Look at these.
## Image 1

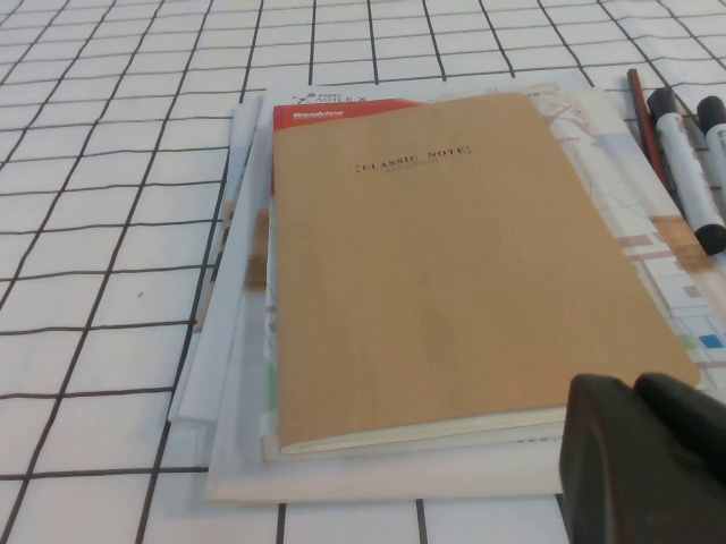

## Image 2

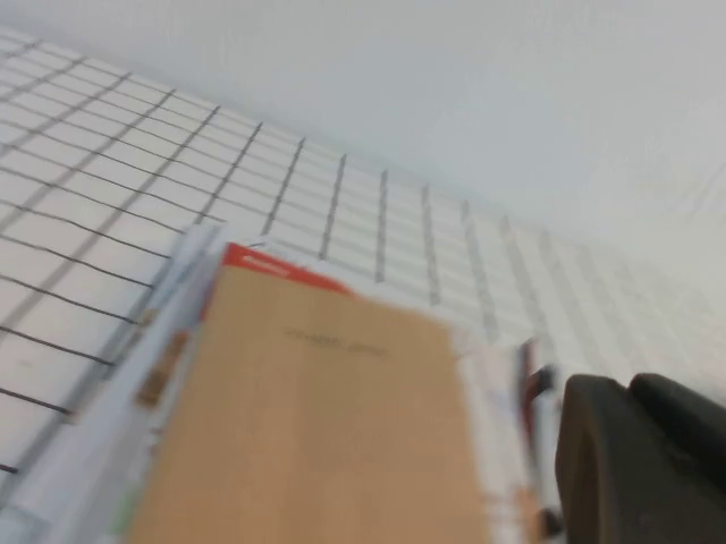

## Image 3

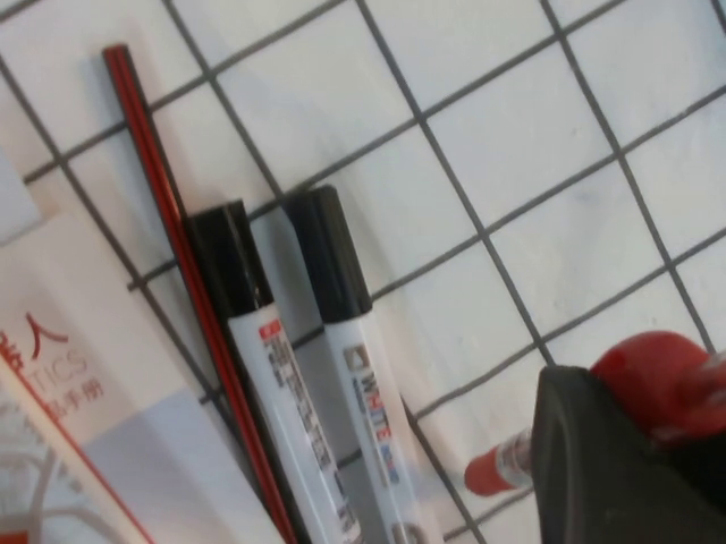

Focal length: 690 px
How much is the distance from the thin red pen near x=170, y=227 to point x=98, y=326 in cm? 3.4 cm
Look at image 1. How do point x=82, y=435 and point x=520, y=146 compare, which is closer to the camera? Point x=82, y=435
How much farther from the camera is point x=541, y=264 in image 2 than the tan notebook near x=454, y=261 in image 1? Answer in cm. 40.5 cm
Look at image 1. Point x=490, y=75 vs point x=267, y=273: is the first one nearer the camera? No
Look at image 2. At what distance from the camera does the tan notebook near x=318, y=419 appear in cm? 30.7 cm
